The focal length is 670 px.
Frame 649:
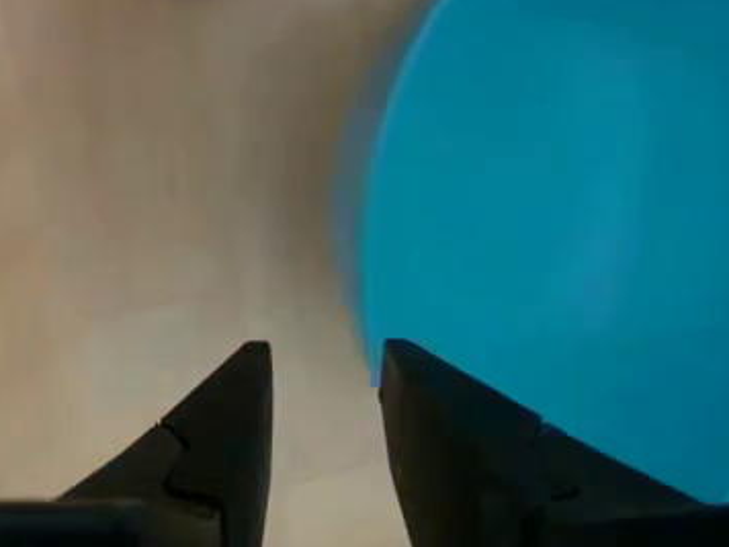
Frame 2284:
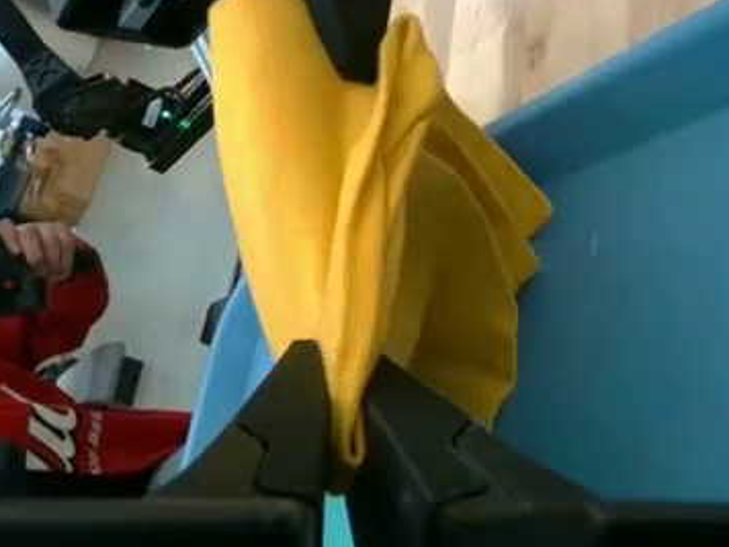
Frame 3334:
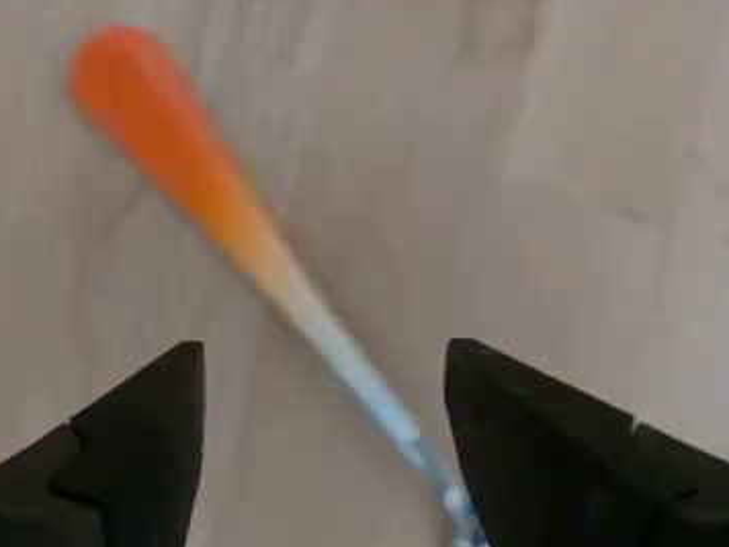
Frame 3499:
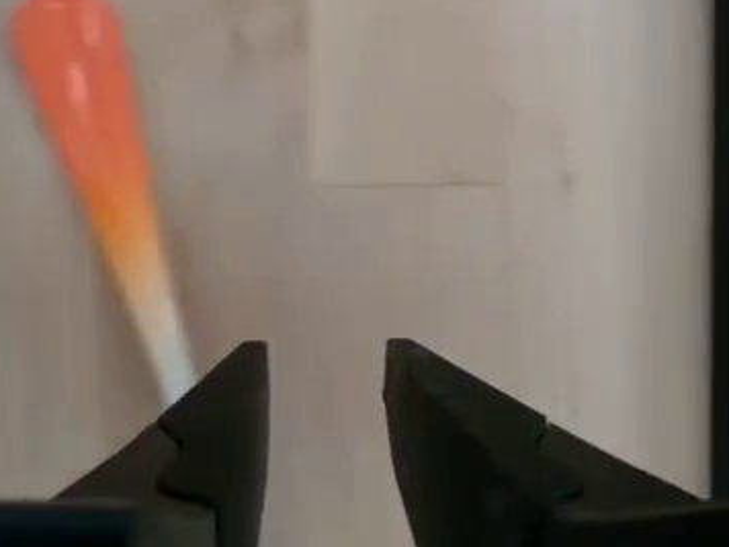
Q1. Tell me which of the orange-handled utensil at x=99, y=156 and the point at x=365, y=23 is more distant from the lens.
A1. point at x=365, y=23

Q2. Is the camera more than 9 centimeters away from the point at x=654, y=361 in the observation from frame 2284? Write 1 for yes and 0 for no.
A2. 1

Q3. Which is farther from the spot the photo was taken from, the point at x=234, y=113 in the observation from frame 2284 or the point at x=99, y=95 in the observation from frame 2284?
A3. point at x=99, y=95 in the observation from frame 2284

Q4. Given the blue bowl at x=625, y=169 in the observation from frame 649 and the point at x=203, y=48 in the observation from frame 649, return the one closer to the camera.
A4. point at x=203, y=48 in the observation from frame 649

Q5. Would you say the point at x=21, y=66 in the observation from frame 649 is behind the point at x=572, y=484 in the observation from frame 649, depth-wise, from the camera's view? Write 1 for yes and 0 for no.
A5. 1

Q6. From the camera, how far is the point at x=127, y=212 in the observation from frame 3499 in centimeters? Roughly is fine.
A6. 13

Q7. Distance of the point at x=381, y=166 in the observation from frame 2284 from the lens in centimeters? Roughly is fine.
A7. 12

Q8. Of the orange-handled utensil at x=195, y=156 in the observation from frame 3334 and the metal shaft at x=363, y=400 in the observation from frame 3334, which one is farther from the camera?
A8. metal shaft

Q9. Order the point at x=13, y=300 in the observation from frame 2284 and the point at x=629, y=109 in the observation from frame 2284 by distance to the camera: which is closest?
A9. point at x=629, y=109 in the observation from frame 2284

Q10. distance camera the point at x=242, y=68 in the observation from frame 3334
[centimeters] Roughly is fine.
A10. 14

